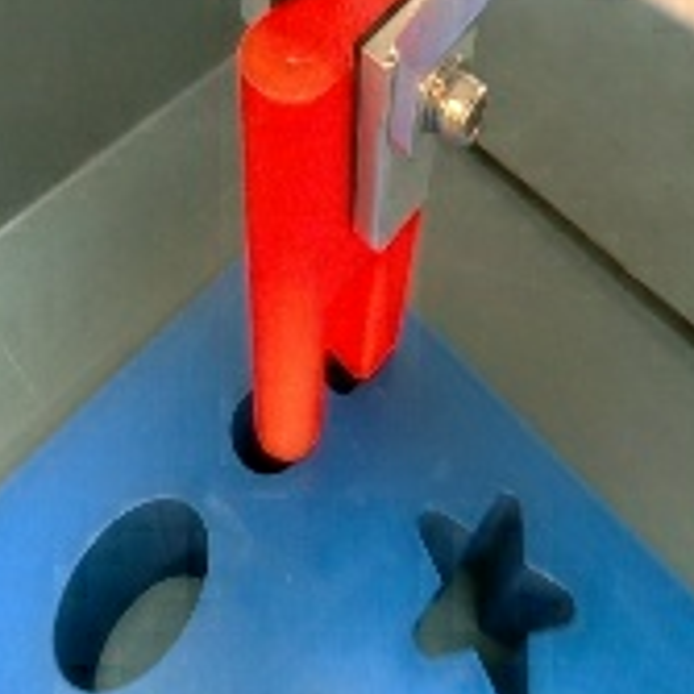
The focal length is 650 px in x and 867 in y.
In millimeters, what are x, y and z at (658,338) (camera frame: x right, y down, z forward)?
(138, -3, 295)

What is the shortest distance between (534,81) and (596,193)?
0.164ft

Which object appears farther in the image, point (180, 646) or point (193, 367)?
point (193, 367)

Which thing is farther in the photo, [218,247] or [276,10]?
[218,247]

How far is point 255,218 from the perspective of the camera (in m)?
0.134

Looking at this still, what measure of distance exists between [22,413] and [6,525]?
7.7cm

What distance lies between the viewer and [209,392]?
20.4 centimetres

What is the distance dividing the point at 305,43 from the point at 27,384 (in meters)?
0.188

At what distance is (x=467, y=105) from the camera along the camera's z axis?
0.366ft

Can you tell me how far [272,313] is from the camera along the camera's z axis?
5.88 inches

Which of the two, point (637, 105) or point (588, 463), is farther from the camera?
point (637, 105)

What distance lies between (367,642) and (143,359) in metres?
0.095

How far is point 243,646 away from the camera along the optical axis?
0.174 metres

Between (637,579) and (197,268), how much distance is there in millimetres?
192

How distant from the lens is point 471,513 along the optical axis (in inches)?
7.75

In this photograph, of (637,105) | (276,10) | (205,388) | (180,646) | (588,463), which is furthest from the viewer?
(637,105)

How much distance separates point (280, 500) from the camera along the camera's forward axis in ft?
0.629

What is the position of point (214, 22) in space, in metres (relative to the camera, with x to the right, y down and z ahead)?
(-0.070, -0.128, 0.330)

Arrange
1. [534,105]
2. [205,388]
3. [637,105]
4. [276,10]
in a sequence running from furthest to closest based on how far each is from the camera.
[534,105]
[637,105]
[205,388]
[276,10]

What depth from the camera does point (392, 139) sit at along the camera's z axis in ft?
0.399

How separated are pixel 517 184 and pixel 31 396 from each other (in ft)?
0.775

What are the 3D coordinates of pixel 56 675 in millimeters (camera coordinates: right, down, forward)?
(-75, 63, 165)

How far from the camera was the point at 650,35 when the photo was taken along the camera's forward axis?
28.5 cm
